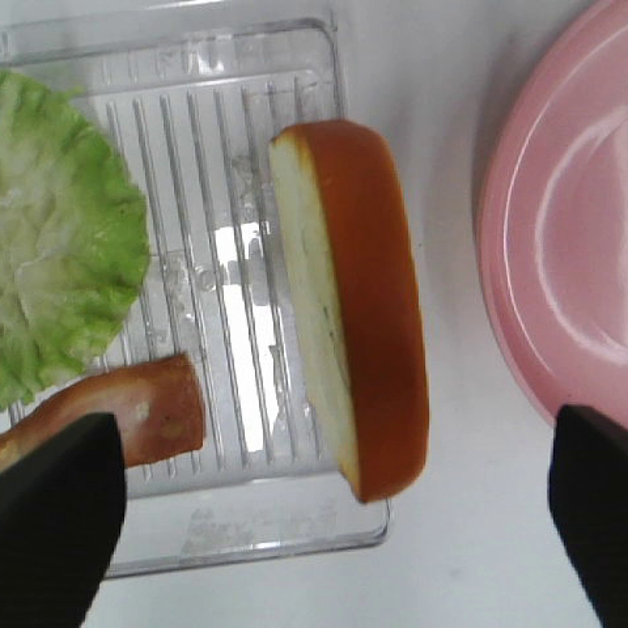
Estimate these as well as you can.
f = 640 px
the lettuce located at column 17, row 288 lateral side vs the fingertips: left
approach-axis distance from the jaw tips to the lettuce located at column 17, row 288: 0.120 meters
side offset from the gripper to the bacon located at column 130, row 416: 0.086 meters left
